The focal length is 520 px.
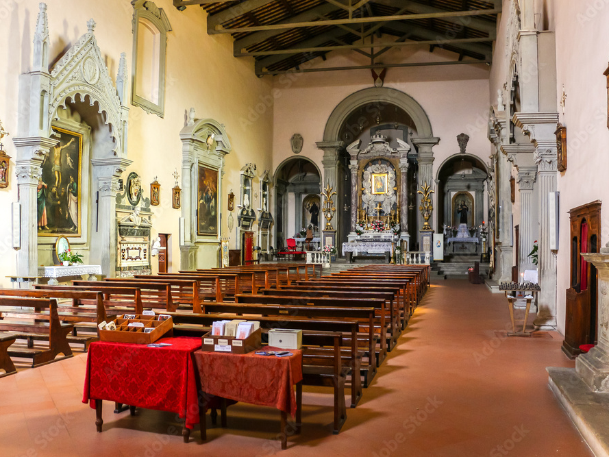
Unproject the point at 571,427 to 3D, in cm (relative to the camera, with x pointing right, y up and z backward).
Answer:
(187, -140, -361)

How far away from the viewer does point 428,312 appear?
9.39 meters

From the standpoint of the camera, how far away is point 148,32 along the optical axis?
45.7 feet

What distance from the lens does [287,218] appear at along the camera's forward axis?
81.0 feet

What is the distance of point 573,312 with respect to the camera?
18.7 feet

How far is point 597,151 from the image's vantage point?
550 cm

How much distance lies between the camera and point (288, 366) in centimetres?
325

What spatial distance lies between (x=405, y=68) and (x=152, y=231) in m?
13.2

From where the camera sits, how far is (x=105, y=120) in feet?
37.3

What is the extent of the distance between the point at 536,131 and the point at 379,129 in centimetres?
1683

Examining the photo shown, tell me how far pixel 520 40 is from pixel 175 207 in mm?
9843

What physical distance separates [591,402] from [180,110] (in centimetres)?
1332

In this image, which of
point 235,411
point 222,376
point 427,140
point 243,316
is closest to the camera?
point 222,376

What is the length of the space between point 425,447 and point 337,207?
60.6 ft

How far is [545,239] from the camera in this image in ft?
24.9

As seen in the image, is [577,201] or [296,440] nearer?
[296,440]

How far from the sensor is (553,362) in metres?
5.57

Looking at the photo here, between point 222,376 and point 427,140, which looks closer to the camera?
point 222,376

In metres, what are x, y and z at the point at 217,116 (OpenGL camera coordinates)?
(-2.84, 3.67, -17.16)

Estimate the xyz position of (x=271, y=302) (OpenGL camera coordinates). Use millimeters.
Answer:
(-351, -793, -5609)

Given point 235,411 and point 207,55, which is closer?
point 235,411

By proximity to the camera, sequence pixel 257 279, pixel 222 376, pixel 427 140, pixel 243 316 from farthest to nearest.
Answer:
1. pixel 427 140
2. pixel 257 279
3. pixel 243 316
4. pixel 222 376

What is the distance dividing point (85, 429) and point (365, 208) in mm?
18615
